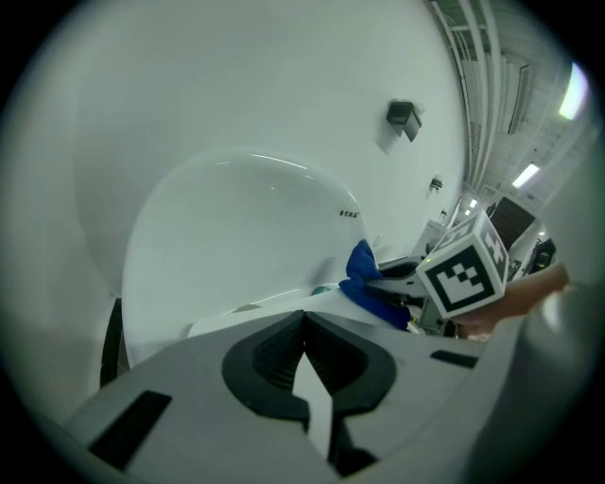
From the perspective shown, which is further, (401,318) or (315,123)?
(315,123)

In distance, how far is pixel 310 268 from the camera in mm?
233

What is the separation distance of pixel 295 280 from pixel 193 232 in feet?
0.503

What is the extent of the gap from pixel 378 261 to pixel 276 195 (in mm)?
1423

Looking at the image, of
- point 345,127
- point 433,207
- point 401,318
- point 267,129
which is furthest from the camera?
point 433,207

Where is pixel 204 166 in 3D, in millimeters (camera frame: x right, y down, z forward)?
(-93, -72, 112)

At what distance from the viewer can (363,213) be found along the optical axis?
76.8 centimetres

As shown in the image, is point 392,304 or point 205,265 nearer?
point 205,265

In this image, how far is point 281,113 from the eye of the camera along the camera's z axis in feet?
1.062

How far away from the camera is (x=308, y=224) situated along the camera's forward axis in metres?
0.215

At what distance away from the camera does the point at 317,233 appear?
23.0 centimetres

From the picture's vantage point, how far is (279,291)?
0.654 ft

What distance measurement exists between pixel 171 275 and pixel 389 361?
0.167 metres

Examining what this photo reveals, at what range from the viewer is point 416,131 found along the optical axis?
48.1 cm

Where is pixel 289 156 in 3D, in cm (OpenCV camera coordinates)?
(-3.9, -27.0, 41.1)

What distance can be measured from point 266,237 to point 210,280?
8.1cm

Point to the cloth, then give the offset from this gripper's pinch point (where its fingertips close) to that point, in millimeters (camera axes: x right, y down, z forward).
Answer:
(363,270), offset (92, -6, 111)

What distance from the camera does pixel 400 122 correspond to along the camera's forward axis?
1.503 ft
